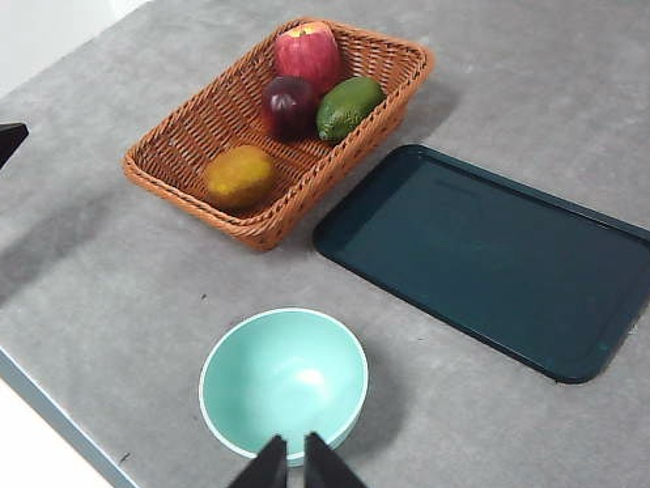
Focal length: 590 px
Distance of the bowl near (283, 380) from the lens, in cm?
About 46.4 cm.
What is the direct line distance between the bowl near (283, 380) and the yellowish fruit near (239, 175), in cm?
Roughly 19.9 cm.
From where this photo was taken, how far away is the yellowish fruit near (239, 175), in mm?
About 541 mm from the camera.
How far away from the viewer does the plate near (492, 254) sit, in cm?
About 50.3 cm from the camera.
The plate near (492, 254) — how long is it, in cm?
I'd say 26.9 cm.
